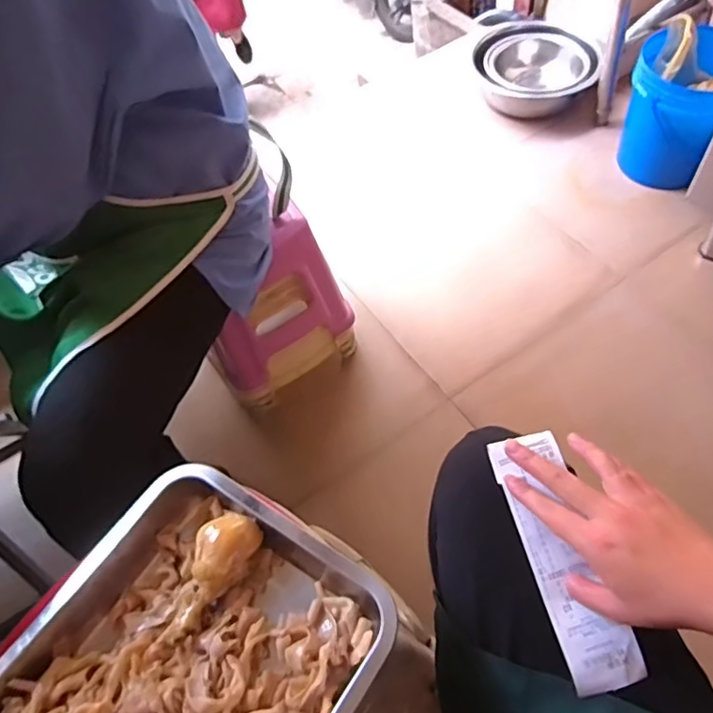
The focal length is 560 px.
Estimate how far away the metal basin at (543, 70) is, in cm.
165.3
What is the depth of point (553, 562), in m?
0.45
